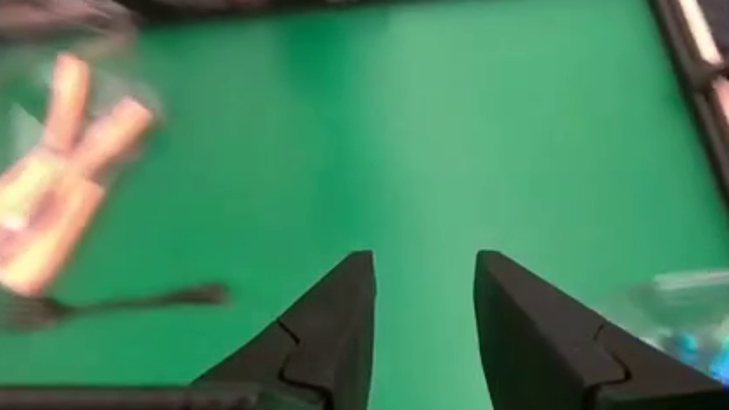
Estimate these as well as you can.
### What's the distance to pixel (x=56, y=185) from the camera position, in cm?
52.4cm

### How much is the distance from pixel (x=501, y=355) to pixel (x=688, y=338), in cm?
41.1cm

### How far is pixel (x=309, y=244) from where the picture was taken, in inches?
19.3in

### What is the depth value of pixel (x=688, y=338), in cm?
42.7cm

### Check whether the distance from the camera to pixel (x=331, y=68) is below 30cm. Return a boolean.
False

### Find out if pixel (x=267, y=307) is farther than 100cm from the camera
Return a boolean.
False

